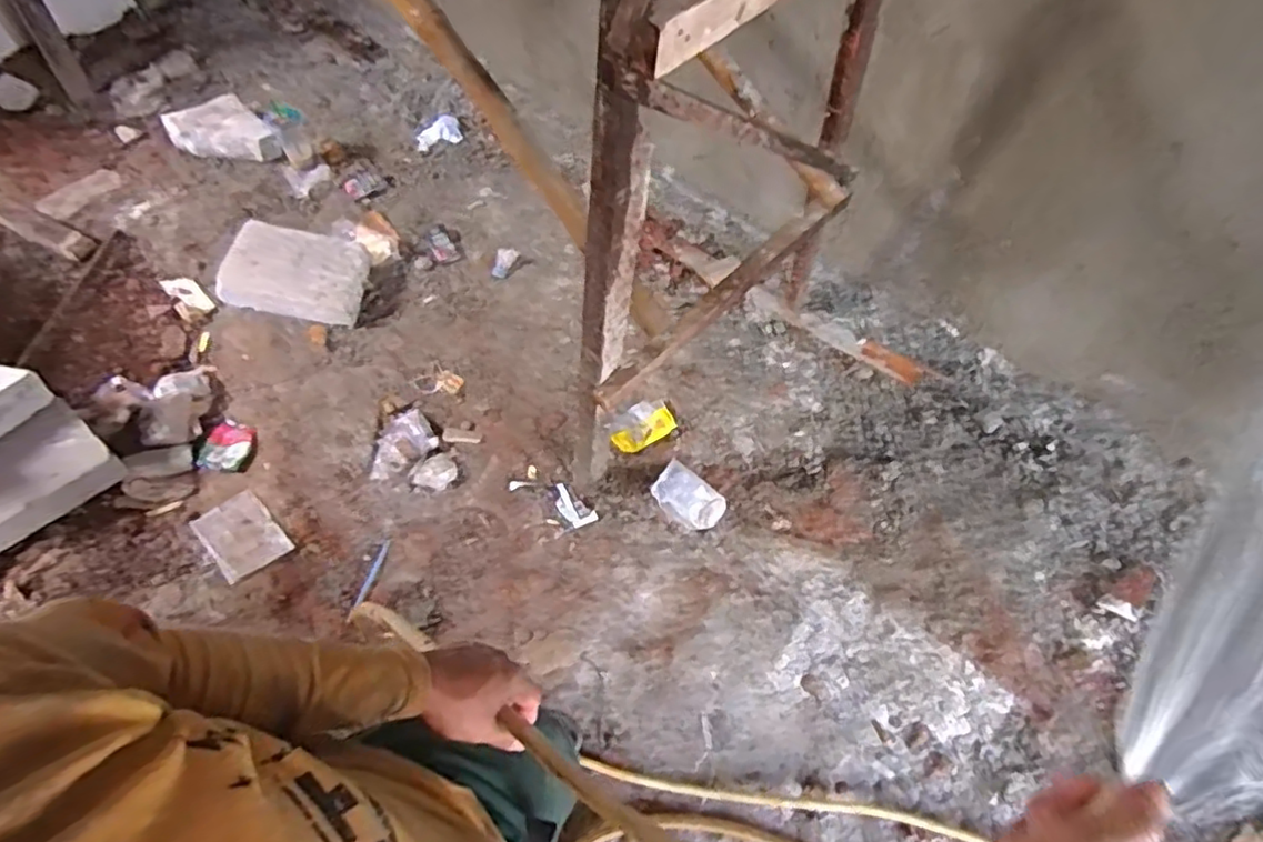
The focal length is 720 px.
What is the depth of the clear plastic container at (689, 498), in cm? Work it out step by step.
Edges: (658, 476), (718, 523)
True size ≈ 15.3 cm
Size in pixels = √((718 − 658)² + (523 − 476)²) = 76 px
Depth = focal length × true size ÷ size in pixels = 720 × 15.3 ÷ 76 = 144.9 cm
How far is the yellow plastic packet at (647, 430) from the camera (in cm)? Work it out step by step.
Edges: (610, 443), (671, 409)
True size ≈ 15.2 cm
Size in pixels = √((671 − 610)² + (443 − 409)²) = 70 px
Depth = focal length × true size ÷ size in pixels = 720 × 15.2 ÷ 70 = 156.3 cm
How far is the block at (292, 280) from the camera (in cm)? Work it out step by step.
Edges: (222, 260), (365, 289)
True size ≈ 33.7 cm
Size in pixels = √((365 − 222)² + (289 − 260)²) = 146 px
Depth = focal length × true size ÷ size in pixels = 720 × 33.7 ÷ 146 = 166.2 cm
